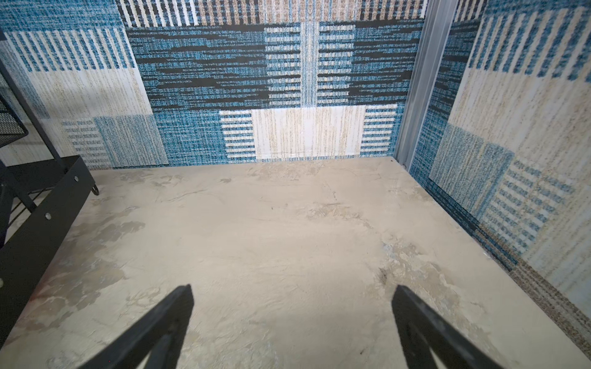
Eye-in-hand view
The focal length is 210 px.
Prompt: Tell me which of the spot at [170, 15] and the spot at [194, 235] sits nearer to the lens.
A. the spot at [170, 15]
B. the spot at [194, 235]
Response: B.

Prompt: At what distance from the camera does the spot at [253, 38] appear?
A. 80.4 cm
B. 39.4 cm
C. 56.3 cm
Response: B.

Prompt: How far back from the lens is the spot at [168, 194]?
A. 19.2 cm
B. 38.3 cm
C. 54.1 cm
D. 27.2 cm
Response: B.

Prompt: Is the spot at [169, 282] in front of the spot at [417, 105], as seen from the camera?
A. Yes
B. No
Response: A.

